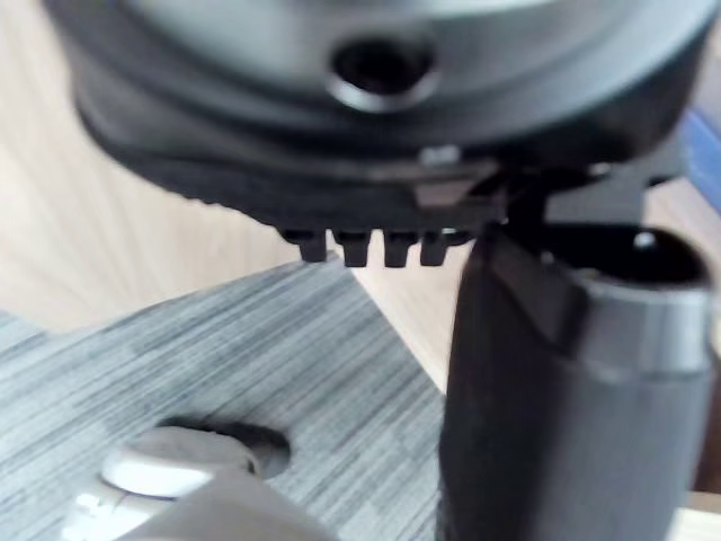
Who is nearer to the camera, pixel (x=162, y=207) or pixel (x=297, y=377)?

Pixel (x=162, y=207)

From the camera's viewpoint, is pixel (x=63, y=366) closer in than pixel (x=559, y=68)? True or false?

False

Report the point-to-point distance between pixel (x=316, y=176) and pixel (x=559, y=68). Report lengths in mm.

Roughly 35 mm

